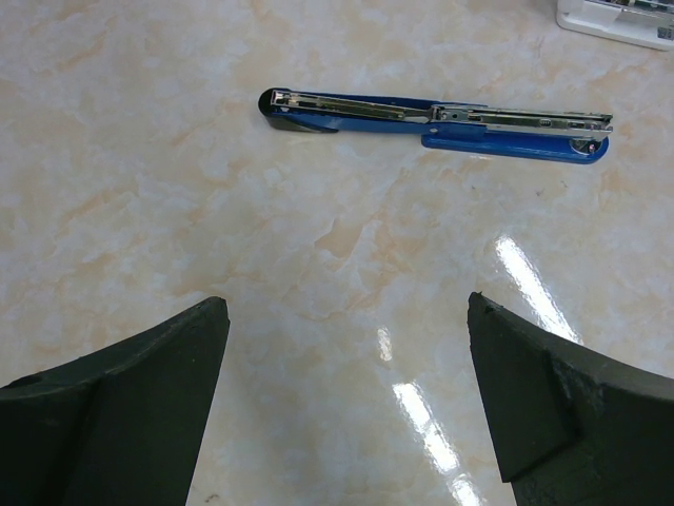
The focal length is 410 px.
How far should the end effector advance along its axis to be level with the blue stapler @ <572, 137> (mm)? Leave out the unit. 204
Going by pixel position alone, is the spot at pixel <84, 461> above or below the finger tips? below
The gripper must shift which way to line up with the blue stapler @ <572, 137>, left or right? right
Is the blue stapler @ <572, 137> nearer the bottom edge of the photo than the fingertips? no
